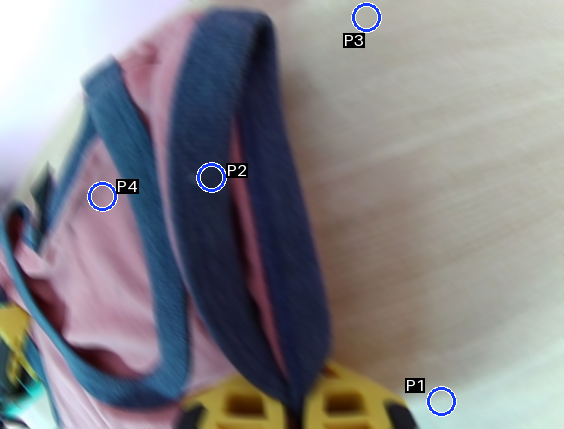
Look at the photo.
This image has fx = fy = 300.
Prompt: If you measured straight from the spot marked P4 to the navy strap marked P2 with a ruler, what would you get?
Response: Roughly 6.2 centimetres.

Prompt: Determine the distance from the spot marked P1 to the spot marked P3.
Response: Roughly 13.8 centimetres.

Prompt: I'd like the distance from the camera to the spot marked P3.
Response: Roughly 8.4 centimetres.

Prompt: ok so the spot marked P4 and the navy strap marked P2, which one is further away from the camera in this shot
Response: The spot marked P4.

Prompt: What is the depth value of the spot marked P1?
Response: Roughly 7.8 centimetres.

